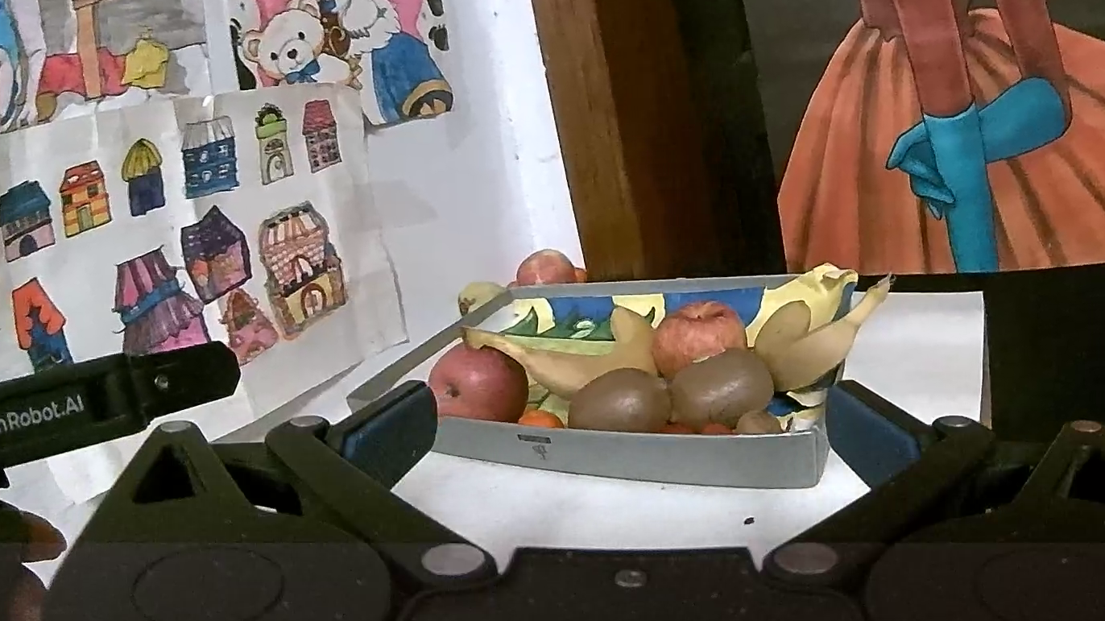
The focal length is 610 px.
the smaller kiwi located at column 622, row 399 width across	0.037 metres
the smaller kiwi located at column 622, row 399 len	0.058 metres
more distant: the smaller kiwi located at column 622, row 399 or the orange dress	The orange dress
